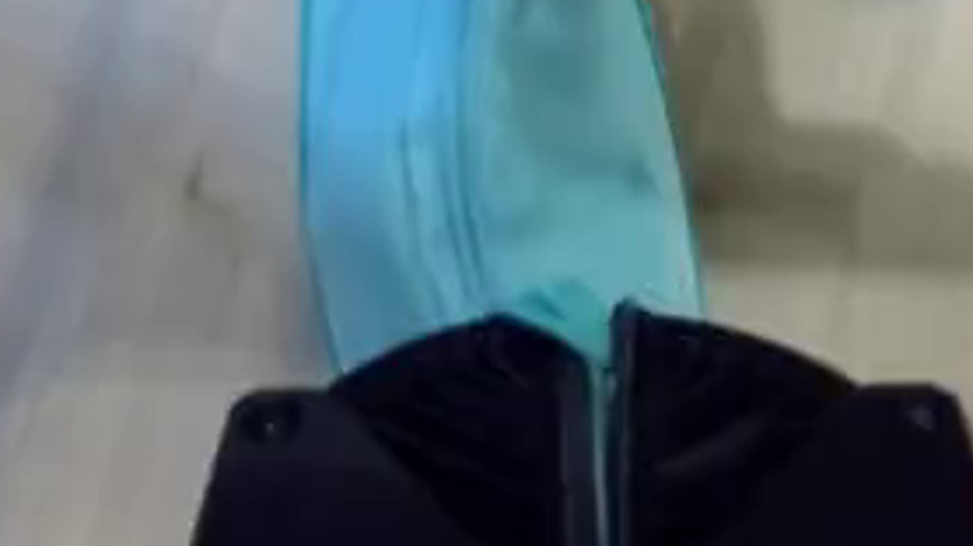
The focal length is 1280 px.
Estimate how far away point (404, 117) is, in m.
0.246
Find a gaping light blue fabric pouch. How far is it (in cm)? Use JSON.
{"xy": [491, 176], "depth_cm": 24.4}
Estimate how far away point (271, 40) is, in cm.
33.5
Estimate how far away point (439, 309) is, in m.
0.241
